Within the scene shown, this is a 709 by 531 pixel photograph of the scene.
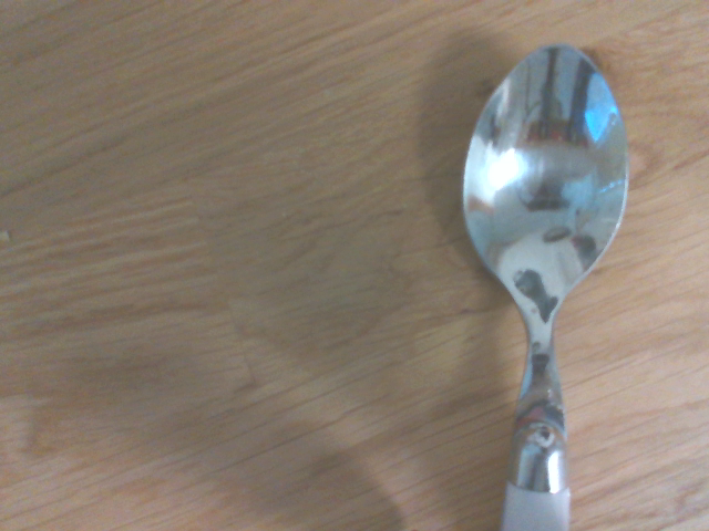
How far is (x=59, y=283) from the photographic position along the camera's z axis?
0.524ft

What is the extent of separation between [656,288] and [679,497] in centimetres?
4.8

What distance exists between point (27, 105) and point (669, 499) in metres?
0.175

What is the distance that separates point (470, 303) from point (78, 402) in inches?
3.74

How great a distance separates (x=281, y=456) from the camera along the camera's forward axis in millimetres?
158

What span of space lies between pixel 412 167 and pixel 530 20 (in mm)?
43

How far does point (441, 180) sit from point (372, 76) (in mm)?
29

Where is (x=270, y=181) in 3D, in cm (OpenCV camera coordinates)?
(-2.0, -1.8, 15.8)

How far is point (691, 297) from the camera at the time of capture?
0.507 ft

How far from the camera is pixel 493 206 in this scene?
145mm

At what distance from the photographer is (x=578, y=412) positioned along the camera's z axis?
156mm

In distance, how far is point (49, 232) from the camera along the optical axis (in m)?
0.160

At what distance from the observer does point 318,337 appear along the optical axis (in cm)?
15.8

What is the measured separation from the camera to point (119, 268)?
0.159 m

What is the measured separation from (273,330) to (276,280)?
0.012 m

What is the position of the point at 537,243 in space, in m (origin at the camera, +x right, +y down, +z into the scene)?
(0.039, -0.003, 0.144)

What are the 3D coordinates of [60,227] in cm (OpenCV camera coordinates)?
(-7.0, -0.8, 16.0)

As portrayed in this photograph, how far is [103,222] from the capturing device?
0.159 meters
